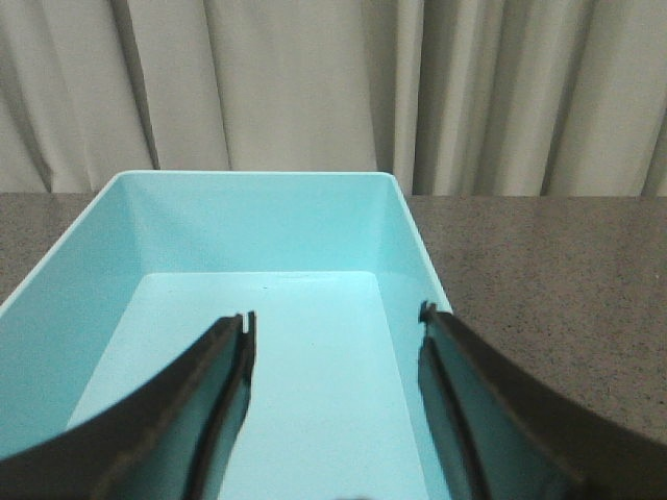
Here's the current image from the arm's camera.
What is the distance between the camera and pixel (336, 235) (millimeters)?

474 mm

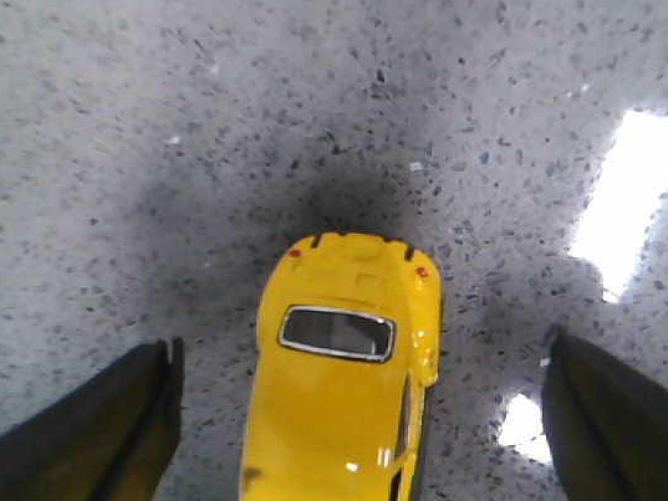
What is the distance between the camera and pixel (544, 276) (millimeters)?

157 mm

